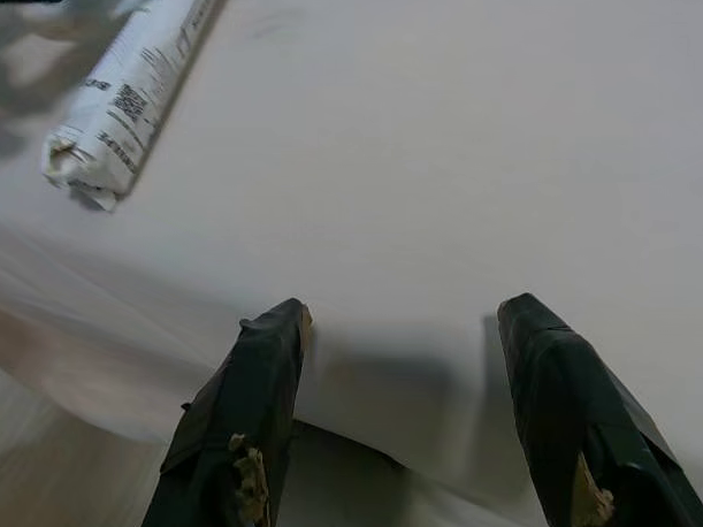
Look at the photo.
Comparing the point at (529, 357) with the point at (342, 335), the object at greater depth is the point at (342, 335).
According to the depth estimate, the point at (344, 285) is 5 inches from the camera.
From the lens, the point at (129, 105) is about 6 inches away.
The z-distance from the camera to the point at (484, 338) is 4 inches.
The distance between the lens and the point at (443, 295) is 4 inches.
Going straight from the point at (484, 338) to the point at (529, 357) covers 1 inch.
